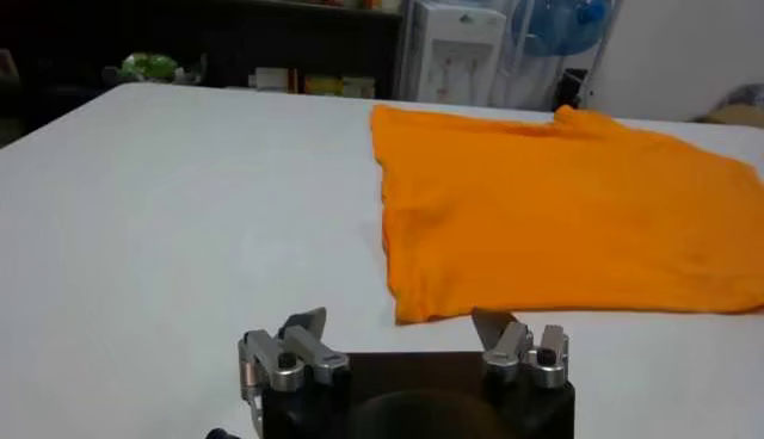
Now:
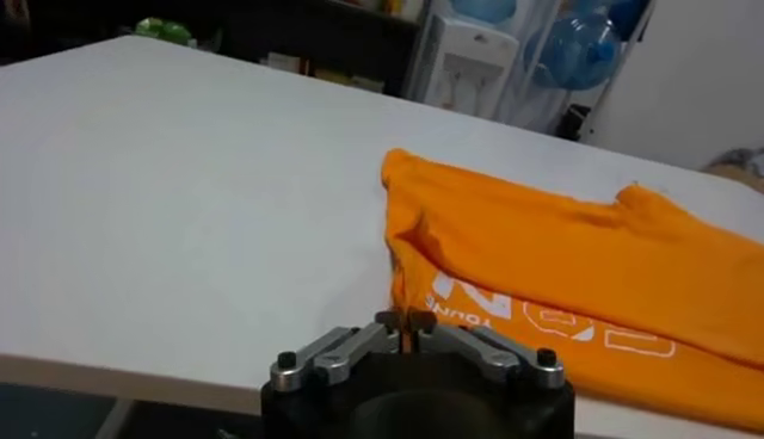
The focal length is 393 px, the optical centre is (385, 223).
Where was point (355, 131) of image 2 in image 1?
[362, 146]
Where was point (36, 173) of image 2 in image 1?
[65, 251]
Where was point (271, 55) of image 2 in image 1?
[258, 70]
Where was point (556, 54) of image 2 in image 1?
[545, 20]
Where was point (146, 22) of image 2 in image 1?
[131, 58]
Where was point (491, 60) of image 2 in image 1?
[479, 39]
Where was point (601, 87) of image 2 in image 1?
[595, 48]
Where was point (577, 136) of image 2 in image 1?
[576, 100]
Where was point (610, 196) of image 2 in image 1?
hidden
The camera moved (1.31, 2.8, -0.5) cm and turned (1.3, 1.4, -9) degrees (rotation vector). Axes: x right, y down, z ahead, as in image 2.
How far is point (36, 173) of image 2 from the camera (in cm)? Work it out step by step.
Same point in image 1: (65, 251)
Lens distortion: small
Without the rotation = (65, 251) rotated by (-1.3, -1.4, 9) degrees = (47, 208)
Disparity in y = 208 - 173 = 35 px
Pixels from centre = 208 - 223 = -15 px
Depth = (focal length × move down - pixels from centre × move ahead) / disparity = (393 × 2.8 - (-15) × (-0.5)) / 35 = (1100.4 - 7.5) / 35 = 1092.9 / 35 = 31.2 cm
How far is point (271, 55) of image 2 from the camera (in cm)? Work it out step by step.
Same point in image 1: (258, 70)
Lens distortion: small
Without the rotation = (258, 70) rotated by (-1.3, -1.4, 9) degrees = (273, 60)
Disparity in y = 60 - 55 = 5 px, too small to triangulate
Estimated depth ≈ 171.2 cm
